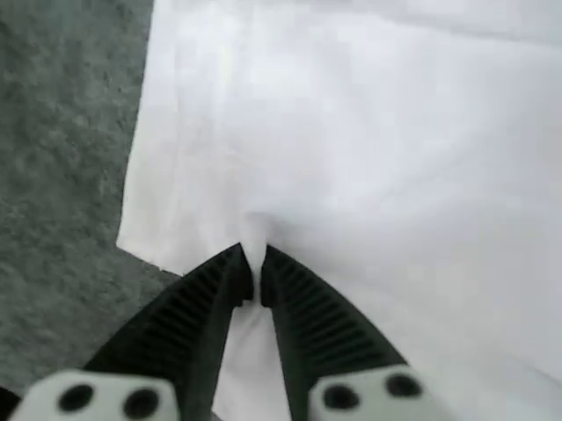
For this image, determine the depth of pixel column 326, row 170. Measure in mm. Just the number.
123
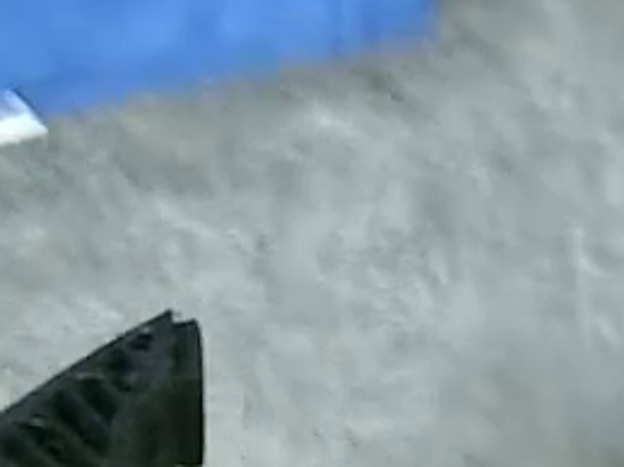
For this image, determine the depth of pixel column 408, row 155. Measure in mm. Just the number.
207
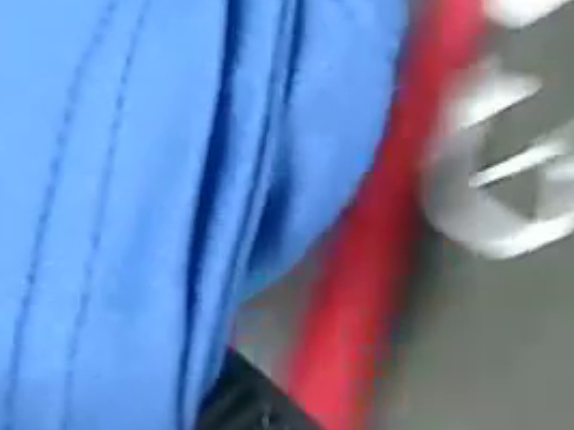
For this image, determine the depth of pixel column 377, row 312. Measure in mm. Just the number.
196
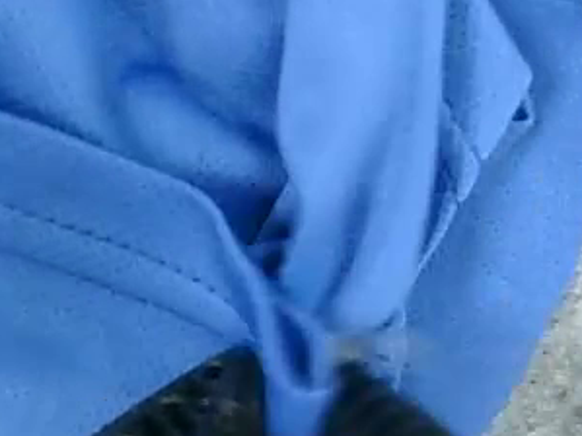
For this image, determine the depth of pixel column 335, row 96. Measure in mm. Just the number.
122
